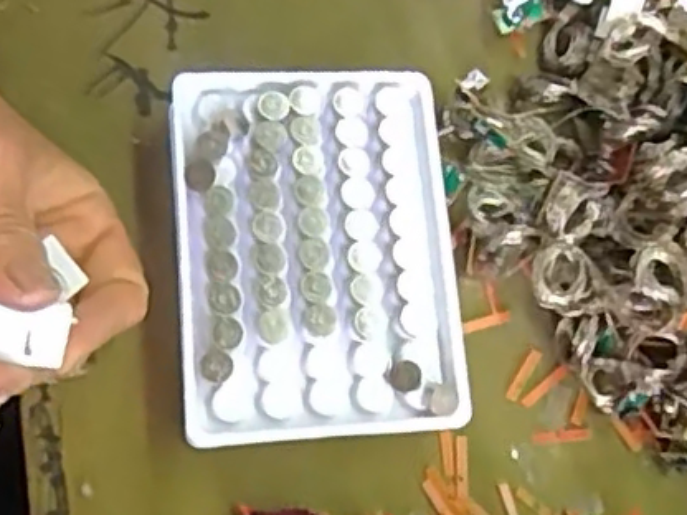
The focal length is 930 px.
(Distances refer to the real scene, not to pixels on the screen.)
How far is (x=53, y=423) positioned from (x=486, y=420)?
15.3 centimetres

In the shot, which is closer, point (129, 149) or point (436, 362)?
point (436, 362)

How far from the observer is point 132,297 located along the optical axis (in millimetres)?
296

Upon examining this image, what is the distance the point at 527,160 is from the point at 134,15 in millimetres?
164

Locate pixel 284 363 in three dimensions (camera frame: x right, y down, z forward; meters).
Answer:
(-0.020, 0.036, 0.308)

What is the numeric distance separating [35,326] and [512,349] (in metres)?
0.177

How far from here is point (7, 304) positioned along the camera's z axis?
24.4 cm

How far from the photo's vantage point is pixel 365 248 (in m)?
0.321

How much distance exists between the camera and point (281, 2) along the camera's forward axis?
369 millimetres

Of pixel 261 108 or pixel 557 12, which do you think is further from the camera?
pixel 557 12

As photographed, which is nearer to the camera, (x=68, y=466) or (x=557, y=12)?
(x=68, y=466)

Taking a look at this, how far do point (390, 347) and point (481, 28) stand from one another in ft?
0.488

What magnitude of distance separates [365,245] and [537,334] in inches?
3.07

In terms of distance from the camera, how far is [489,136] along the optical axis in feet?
1.170

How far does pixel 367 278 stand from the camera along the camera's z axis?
31.9 centimetres

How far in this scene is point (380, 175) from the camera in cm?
33.0

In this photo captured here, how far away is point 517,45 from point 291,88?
0.356ft

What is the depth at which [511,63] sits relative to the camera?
38.3 centimetres

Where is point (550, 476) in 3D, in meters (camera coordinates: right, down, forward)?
(0.075, 0.079, 0.338)

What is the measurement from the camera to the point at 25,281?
243 mm

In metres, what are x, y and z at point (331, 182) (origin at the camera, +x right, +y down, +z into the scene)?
(-0.004, -0.026, 0.326)
